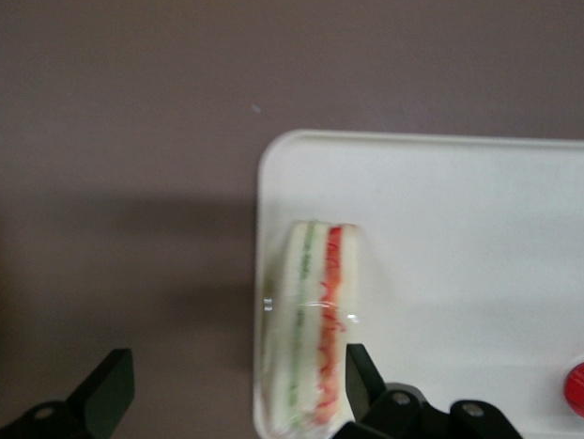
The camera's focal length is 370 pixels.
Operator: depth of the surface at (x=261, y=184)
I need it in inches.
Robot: roughly 11.5 in
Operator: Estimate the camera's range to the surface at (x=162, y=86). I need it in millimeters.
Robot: roughly 288 mm
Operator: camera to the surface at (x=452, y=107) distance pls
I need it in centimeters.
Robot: roughly 28.5 cm
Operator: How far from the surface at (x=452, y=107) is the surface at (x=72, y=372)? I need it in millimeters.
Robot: roughly 388 mm
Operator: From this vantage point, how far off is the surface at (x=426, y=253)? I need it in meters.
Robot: roughly 0.295 m
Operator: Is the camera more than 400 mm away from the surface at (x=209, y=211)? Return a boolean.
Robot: false
